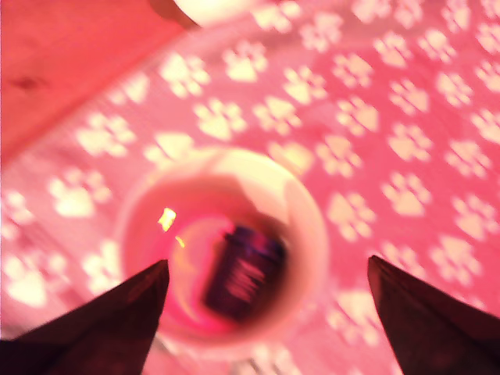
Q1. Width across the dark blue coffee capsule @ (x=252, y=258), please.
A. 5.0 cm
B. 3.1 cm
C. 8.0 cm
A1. B. 3.1 cm

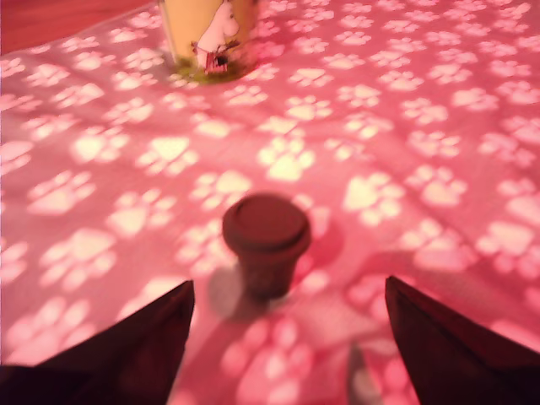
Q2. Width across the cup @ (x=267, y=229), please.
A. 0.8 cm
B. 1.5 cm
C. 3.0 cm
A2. C. 3.0 cm

